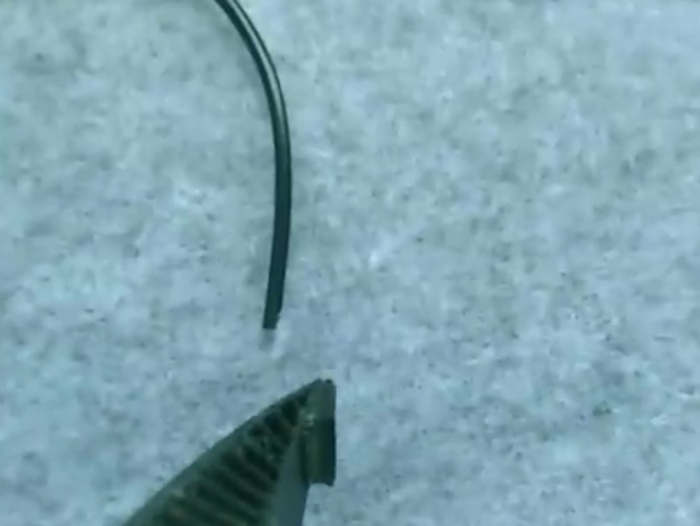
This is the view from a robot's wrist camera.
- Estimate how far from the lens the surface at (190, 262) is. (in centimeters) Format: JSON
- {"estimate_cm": 13.6}
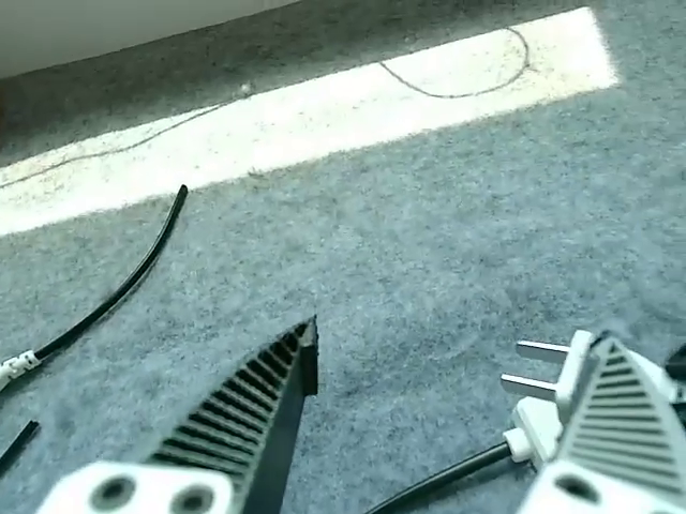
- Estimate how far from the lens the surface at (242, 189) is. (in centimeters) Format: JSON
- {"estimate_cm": 29.7}
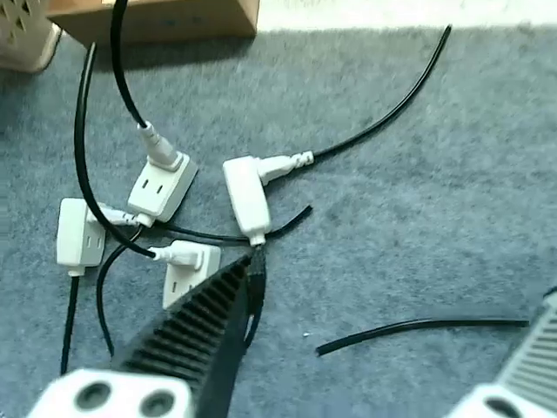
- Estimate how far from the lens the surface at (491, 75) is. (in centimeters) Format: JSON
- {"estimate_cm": 24.1}
